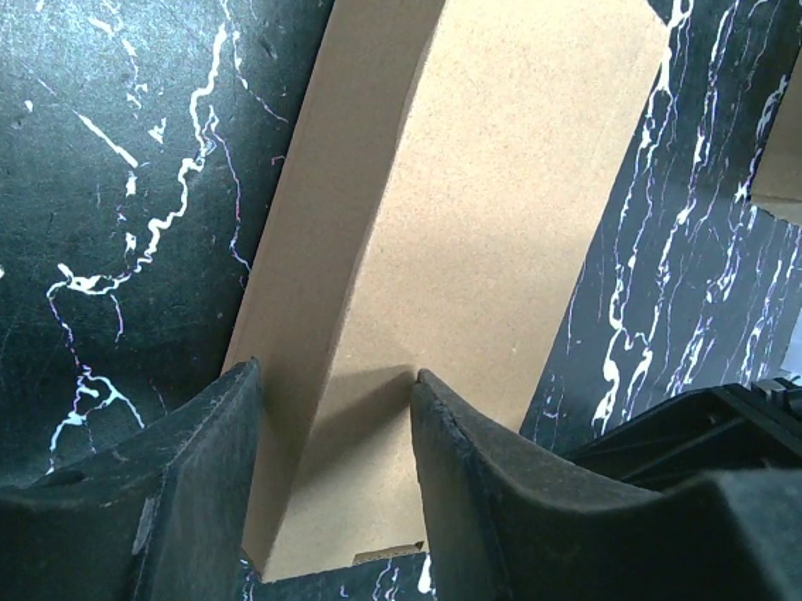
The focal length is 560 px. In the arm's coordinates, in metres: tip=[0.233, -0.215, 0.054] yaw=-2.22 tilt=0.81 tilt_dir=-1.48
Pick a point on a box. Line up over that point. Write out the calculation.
Box: at (477, 96)
Where the gripper would land: (332, 379)
Gap right in the picture ≈ 0.034 m
Gap up in the picture ≈ 0.071 m
Picture right, in the arm's axes = (cos(yaw), sin(yaw)) = (cos(-2.22), sin(-2.22)) = (-0.605, -0.797)
Picture up, in the arm's axes = (-sin(yaw), cos(yaw)) = (0.797, -0.605)
Move = gap right · picture right + gap up · picture up = 0.034 · (-0.605, -0.797) + 0.071 · (0.797, -0.605) = (0.036, -0.070) m
Target = tip + move = (0.233, -0.215) + (0.036, -0.070) = (0.269, -0.285) m
Length of the move = √(0.036² + (-0.070)²) = 0.079 m
Already lined up (within 0.02 m)? 0.079 ≥ 0.02, so no
